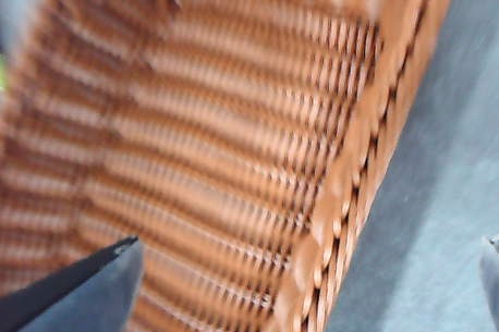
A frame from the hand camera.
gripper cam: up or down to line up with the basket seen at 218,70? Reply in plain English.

In the gripper's camera frame, the direction toward the basket seen at 218,70 is up.

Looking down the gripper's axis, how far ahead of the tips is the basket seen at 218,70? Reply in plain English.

The along-axis distance from the fingertips to the basket seen at 218,70 works out to 161 mm.

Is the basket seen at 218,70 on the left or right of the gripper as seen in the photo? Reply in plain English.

With respect to the fingers, the basket seen at 218,70 is located on the left.

